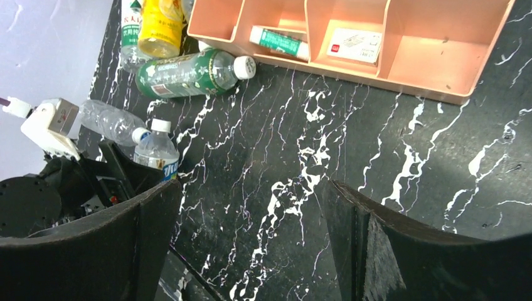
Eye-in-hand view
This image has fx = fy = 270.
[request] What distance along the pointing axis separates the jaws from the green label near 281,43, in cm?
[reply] Something like 22.5 cm.
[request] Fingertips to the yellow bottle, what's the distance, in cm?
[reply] Around 39.9 cm to the yellow bottle.
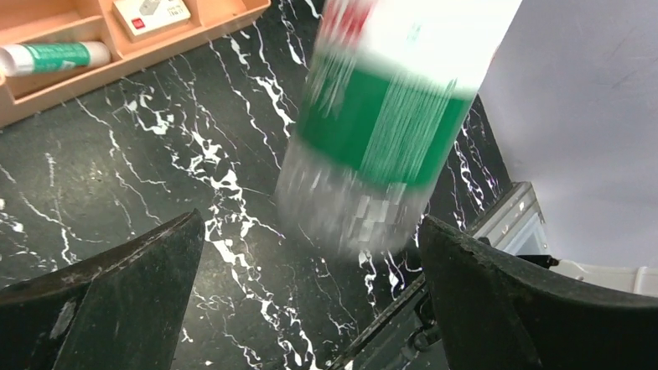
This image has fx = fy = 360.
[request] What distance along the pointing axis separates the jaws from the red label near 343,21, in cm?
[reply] Something like 3.4 cm.
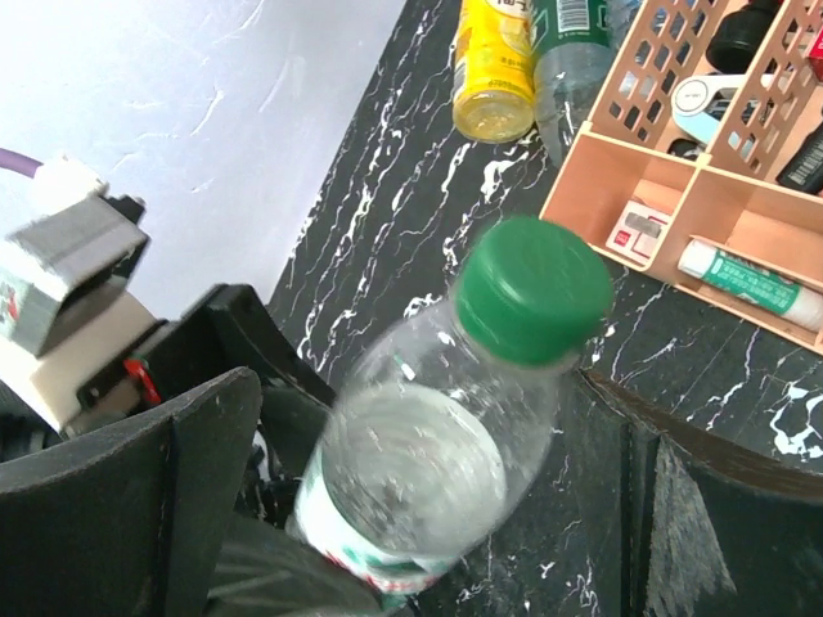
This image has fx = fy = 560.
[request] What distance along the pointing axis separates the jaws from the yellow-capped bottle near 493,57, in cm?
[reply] Something like 35.8 cm.
